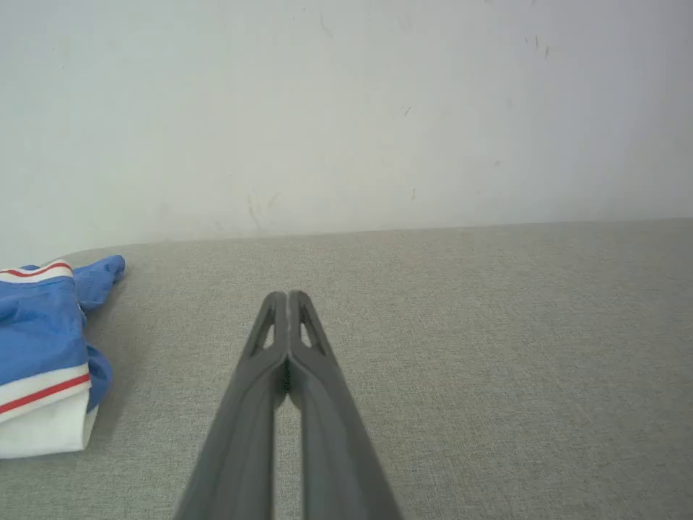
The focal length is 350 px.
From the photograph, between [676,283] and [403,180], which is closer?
[676,283]

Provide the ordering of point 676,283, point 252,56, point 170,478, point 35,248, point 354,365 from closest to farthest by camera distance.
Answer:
point 170,478 < point 354,365 < point 676,283 < point 252,56 < point 35,248

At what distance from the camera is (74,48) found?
16.26 inches

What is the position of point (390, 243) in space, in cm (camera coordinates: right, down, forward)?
(5.3, -1.9, 44.2)

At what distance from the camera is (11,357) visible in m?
0.186

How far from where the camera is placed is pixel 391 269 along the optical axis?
0.382 meters

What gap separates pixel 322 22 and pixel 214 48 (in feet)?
0.465

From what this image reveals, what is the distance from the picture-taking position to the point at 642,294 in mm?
361

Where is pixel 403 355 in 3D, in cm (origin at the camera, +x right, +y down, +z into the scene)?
(4.4, 7.5, 27.9)

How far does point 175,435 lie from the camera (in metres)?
0.217

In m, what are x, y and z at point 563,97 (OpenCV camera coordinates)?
(0.310, -0.234, 0.546)

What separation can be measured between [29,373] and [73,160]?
0.436 meters

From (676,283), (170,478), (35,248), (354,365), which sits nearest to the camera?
(170,478)

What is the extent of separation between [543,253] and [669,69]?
37.7 cm

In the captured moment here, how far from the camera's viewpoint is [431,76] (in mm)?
505

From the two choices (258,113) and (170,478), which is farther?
(258,113)

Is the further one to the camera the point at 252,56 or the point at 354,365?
the point at 252,56

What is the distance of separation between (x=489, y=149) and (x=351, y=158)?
21.3cm

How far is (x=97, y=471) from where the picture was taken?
0.195 meters

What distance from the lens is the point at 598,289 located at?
0.364 metres

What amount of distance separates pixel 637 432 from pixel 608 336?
8.8 centimetres

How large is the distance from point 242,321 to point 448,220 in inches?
17.42

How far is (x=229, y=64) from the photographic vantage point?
0.457 meters
